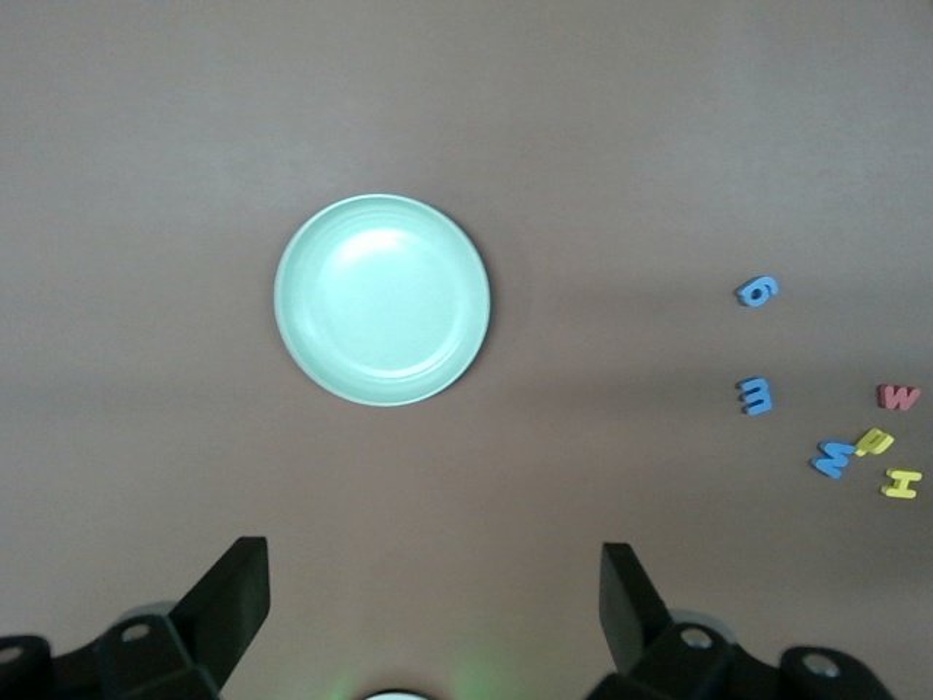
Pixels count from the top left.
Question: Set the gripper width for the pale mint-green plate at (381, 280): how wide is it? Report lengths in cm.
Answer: Approximately 20.0 cm.

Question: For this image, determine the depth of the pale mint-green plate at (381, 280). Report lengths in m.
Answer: Approximately 0.546 m.

